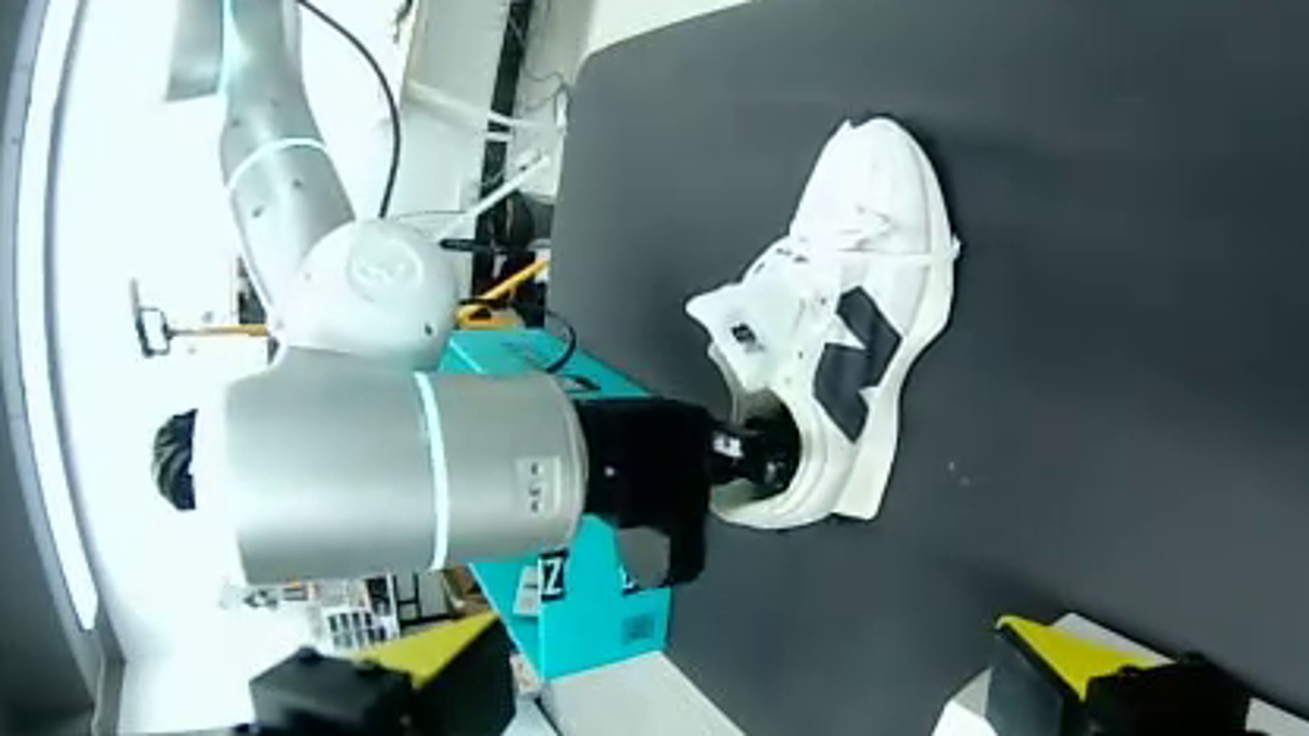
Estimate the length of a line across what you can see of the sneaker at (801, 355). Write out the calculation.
Physical span ≈ 28.3 cm
Endpoints: (740, 525), (887, 119)
Apparent span = √((887 - 740)² + (525 - 119)²) = 432 px
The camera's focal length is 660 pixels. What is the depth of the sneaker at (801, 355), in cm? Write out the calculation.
Depth = focal length × physical span / apparent span = 660 × 28.3 / 432 = 43.2 cm
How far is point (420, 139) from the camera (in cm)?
279.8
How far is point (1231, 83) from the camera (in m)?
0.257
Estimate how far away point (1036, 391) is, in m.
0.375
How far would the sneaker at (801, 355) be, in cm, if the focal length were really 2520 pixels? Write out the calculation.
Depth = focal length × physical span / apparent span = 2520 × 28.3 / 432 = 165.1 cm
